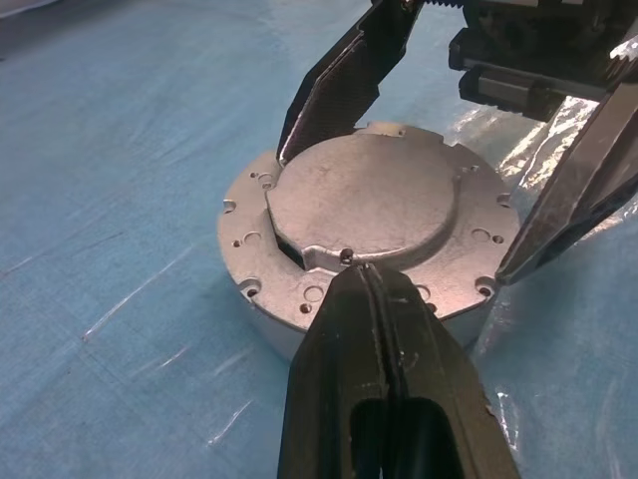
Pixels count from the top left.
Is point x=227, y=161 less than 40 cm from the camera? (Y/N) Y
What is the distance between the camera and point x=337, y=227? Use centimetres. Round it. approx. 12 cm
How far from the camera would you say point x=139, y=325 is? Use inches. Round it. approx. 6 in
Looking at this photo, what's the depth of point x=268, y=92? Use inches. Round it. approx. 10 in
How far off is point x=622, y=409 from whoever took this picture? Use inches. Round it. approx. 5 in
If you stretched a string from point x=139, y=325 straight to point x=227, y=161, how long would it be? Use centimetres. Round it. approx. 10 cm
